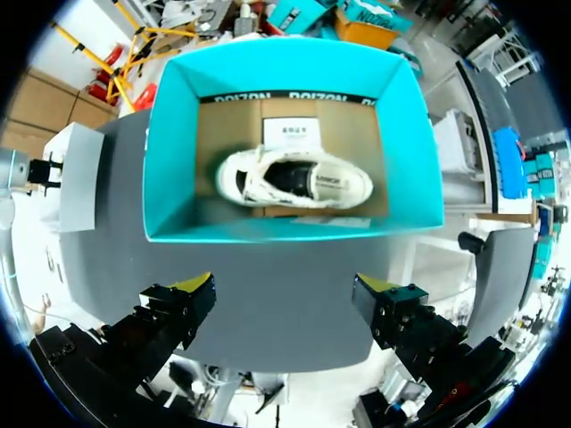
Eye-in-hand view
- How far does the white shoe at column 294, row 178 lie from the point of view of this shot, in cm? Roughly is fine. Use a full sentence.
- The distance from the camera to the white shoe at column 294, row 178 is 27 centimeters.
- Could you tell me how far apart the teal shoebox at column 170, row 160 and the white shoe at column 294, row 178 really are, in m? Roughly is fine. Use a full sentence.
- The teal shoebox at column 170, row 160 and the white shoe at column 294, row 178 sit about 0.20 meters from each other.
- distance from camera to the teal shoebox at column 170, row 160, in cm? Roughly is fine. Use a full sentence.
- The teal shoebox at column 170, row 160 lies at roughly 25 centimeters from the camera.
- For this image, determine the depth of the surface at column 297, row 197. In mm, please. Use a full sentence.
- Seen from the camera, the surface at column 297, row 197 lies at a depth of 244 millimeters.
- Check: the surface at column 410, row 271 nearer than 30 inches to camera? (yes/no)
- Yes
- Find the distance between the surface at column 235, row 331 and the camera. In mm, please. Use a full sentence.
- From where the picture was taken, the surface at column 235, row 331 is about 351 millimeters away.
